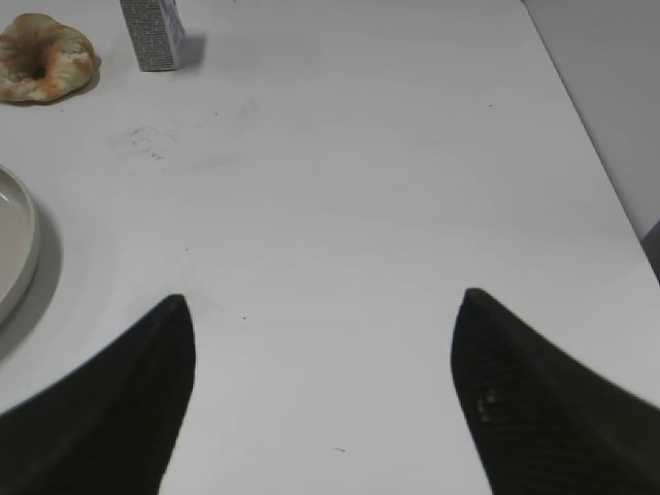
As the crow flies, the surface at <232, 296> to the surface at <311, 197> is 4.4 inches.
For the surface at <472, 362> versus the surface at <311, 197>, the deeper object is the surface at <311, 197>.
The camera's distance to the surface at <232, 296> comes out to 14.4 inches.
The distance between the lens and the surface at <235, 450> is 11.9 inches.
